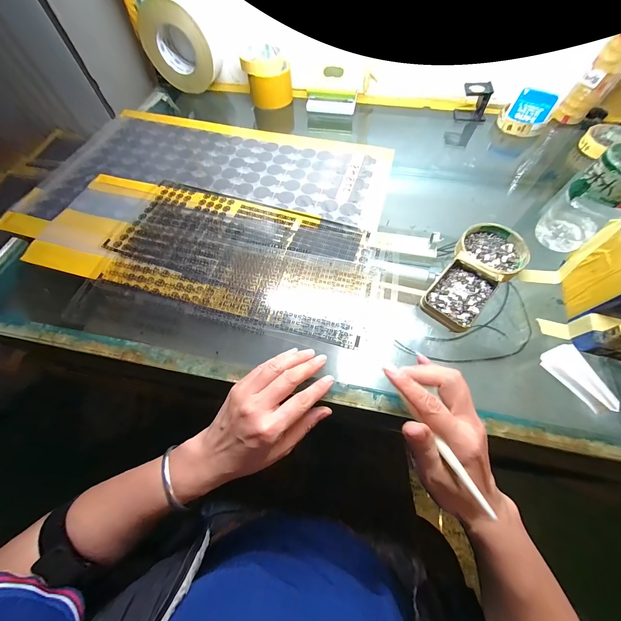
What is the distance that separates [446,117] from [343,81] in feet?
0.780

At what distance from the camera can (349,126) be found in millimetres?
594

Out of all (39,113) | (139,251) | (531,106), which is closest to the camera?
(139,251)

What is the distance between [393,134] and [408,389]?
66.5 centimetres

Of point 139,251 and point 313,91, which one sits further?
point 313,91

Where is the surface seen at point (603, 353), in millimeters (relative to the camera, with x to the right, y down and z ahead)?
(311, 45, 277)

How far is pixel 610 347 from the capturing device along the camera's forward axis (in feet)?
0.868

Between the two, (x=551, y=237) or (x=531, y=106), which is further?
(x=531, y=106)

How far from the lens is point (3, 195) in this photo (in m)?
0.768

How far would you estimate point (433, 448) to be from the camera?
202mm

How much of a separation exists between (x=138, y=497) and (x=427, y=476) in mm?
254

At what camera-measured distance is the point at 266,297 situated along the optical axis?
32.9cm

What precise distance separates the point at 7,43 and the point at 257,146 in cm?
79.2

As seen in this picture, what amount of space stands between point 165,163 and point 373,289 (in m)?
0.441

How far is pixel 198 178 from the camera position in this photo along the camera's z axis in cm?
44.7

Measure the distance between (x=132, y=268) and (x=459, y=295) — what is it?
42.9 cm

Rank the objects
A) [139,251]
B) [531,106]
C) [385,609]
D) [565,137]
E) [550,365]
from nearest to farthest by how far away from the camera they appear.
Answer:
[385,609] < [550,365] < [139,251] < [531,106] < [565,137]

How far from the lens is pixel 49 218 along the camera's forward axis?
414mm

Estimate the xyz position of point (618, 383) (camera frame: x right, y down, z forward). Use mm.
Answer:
(518, 123, 439)

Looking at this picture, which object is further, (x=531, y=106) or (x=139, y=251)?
(x=531, y=106)

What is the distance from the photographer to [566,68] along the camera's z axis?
475 mm

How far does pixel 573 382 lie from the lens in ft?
0.891

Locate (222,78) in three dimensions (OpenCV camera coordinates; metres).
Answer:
(-0.200, -0.529, 0.597)
